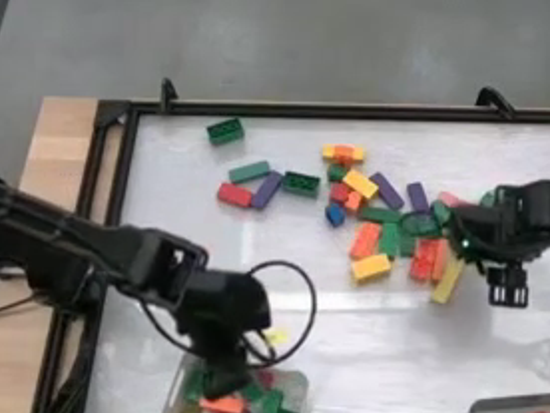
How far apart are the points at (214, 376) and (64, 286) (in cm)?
28.9
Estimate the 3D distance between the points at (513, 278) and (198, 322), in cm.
45.1
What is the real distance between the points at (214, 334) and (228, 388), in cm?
7.1
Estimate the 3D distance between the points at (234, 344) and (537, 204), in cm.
41.8
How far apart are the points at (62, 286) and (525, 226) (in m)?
0.636
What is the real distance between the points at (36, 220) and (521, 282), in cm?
63.8
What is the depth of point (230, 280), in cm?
70.2
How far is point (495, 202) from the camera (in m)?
0.952
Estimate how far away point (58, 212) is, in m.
0.687
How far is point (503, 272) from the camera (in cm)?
94.5
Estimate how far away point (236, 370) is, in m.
0.767
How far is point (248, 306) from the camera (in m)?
0.727
